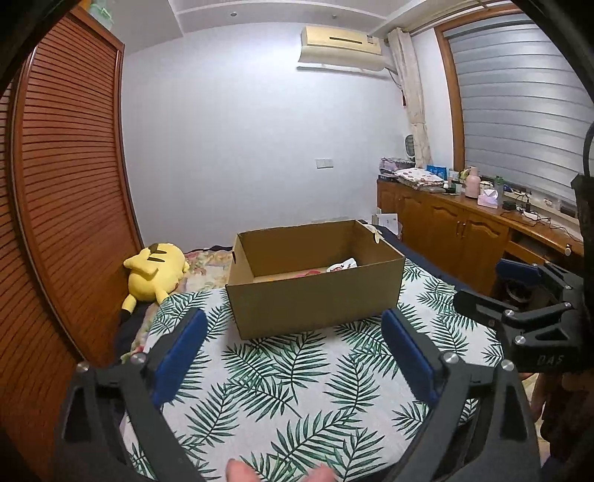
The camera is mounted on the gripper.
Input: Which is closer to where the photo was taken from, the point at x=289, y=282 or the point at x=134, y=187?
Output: The point at x=289, y=282.
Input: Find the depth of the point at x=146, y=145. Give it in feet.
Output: 5 ft.
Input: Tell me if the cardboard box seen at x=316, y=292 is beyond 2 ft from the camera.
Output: No.
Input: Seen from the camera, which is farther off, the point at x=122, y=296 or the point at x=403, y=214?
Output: The point at x=403, y=214.
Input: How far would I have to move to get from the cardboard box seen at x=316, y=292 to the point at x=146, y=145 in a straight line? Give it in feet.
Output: 7 ft.
